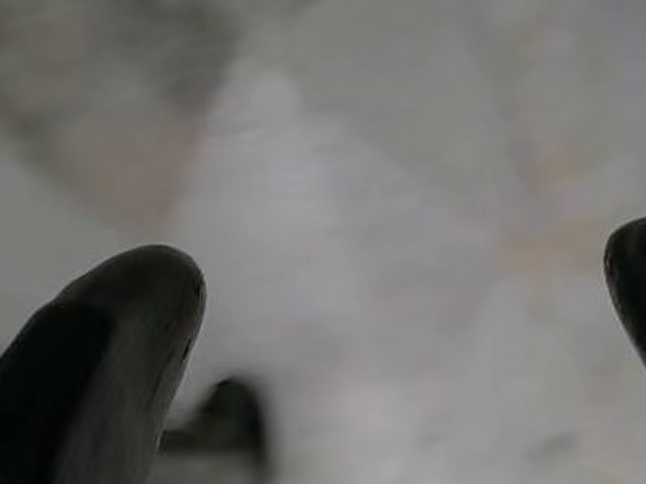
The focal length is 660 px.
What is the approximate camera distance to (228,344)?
0.639 meters

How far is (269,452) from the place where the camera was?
63.3cm

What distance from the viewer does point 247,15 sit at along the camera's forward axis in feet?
2.220

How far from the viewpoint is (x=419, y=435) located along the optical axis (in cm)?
63.5

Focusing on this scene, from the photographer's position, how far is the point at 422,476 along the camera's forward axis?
2.079ft

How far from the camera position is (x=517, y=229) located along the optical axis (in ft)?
2.135

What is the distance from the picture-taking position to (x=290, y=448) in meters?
0.633

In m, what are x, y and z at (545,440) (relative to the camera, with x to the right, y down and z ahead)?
(0.217, 0.194, 0.637)

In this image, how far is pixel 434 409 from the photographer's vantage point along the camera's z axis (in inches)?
25.07

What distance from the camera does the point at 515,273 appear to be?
645mm
